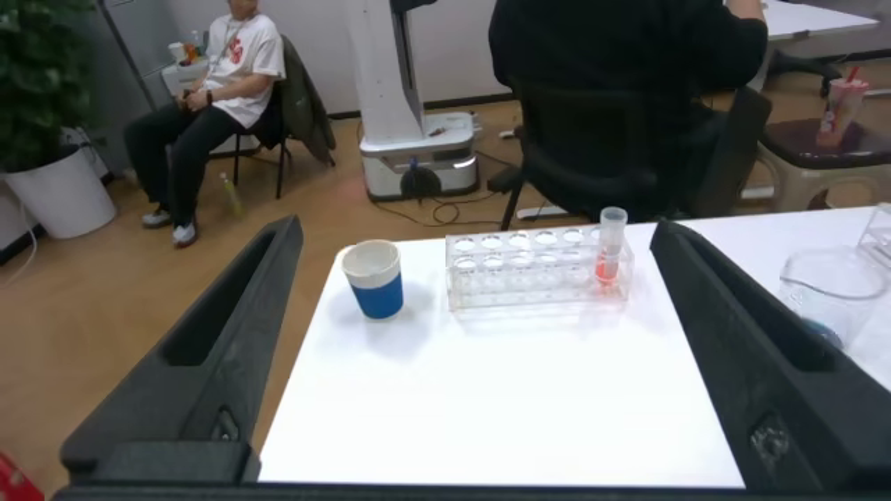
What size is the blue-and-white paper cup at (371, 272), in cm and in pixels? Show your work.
True size: about 10.5 cm
Edge pixels: (369, 241), (376, 318)
Apparent size = sqrt((376 - 369)^2 + (318 - 241)^2) = 77 px
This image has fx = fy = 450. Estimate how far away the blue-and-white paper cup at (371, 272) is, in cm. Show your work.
Distance from the camera = focal length * true size / apparent size = 450 * 10.5 / 77 = 61.4 cm
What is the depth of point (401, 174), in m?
2.250
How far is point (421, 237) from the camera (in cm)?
204.0
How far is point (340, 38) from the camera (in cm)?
319.0
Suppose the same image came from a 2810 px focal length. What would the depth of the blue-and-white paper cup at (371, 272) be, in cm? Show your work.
Distance from the camera = focal length * true size / apparent size = 2810 * 10.5 / 77 = 383.2 cm
